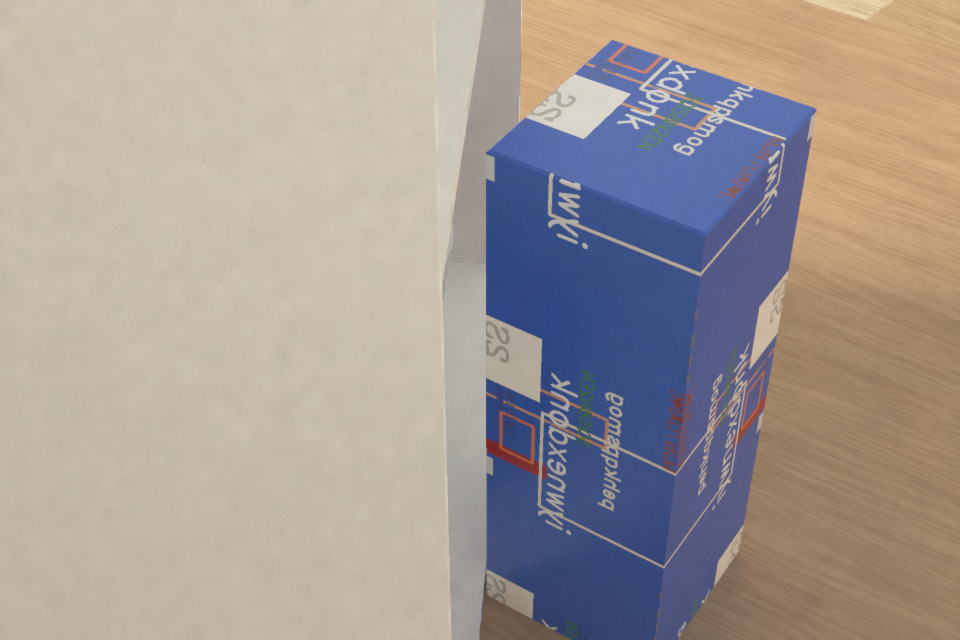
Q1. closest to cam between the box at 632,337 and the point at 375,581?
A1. The point at 375,581.

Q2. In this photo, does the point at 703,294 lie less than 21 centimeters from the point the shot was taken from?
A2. Nope.

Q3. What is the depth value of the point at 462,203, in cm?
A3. ~69.5 centimeters.

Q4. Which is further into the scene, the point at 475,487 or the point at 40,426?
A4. The point at 475,487.

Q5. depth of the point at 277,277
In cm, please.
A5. ~31.8 centimeters.

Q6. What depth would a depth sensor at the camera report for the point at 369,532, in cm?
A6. ~37.2 centimeters.

